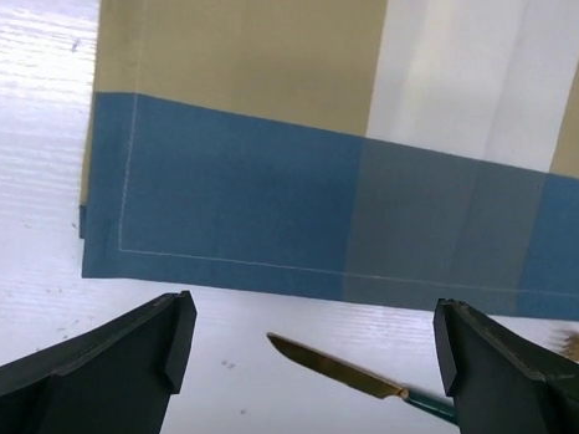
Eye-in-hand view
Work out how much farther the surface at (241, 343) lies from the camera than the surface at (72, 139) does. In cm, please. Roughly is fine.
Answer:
Around 4 cm.
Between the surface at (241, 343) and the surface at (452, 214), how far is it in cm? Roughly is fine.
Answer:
Around 17 cm.
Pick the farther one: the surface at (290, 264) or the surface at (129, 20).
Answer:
The surface at (290, 264).
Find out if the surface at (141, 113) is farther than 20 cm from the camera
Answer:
Yes.
